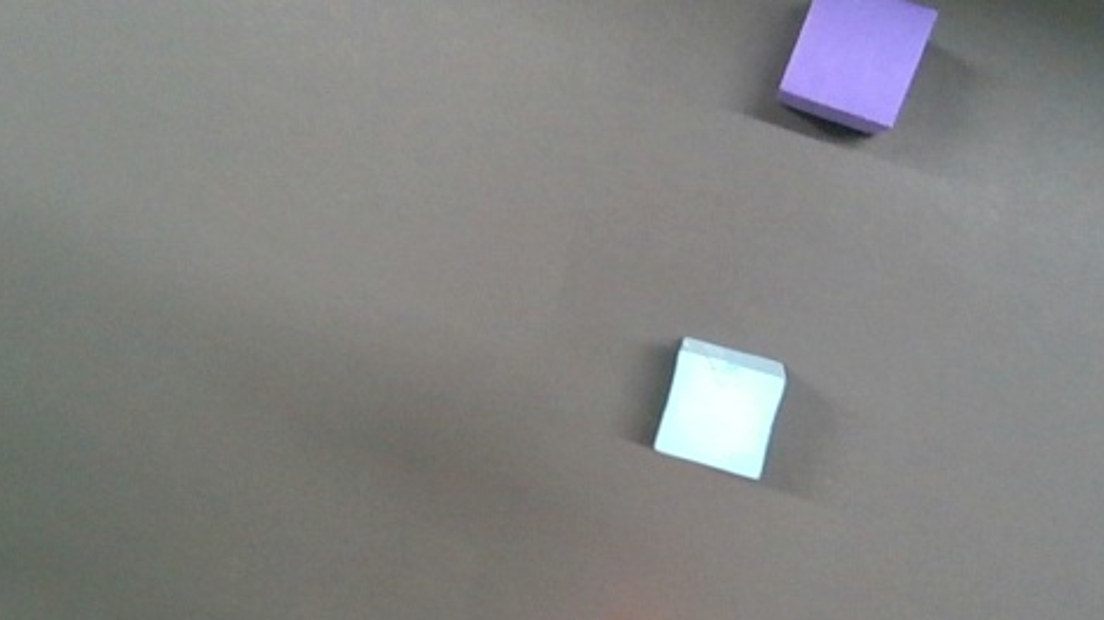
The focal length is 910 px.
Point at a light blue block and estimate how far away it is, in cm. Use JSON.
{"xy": [723, 391], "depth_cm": 50.3}
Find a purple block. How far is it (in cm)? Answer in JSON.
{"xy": [859, 47], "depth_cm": 46.4}
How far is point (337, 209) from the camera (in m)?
0.588
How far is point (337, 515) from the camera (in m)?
0.626
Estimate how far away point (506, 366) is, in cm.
58.7
